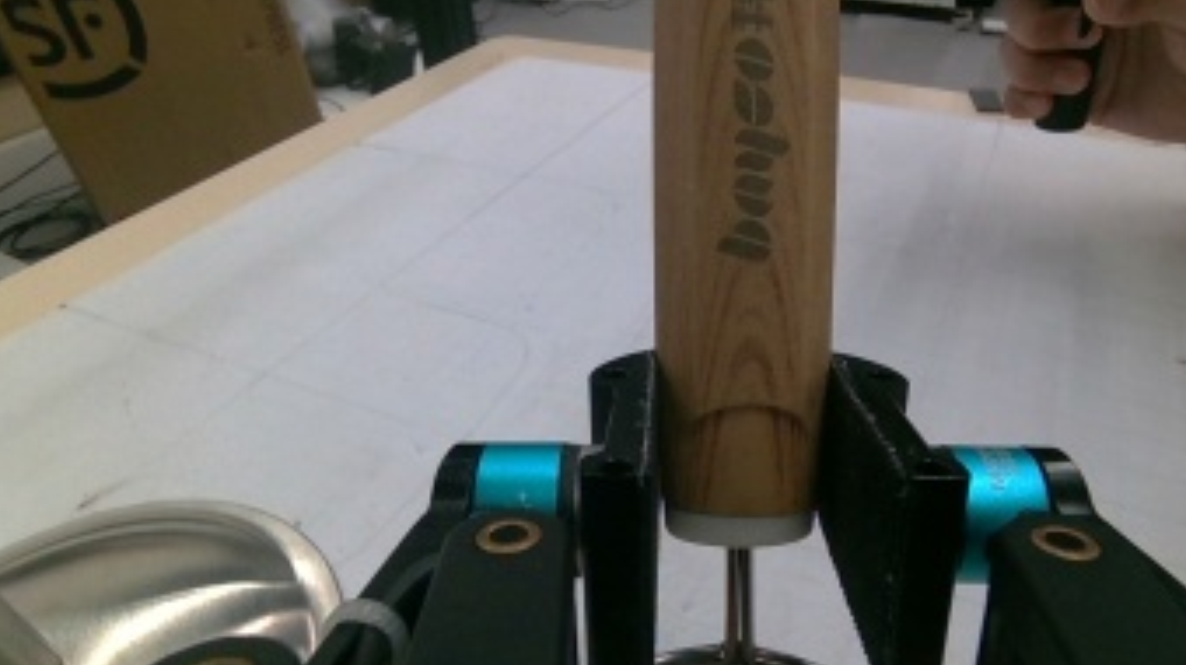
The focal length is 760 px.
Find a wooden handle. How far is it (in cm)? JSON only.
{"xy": [746, 12], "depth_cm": 8.3}
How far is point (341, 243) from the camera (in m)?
0.400
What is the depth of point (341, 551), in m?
0.249
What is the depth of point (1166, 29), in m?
0.314
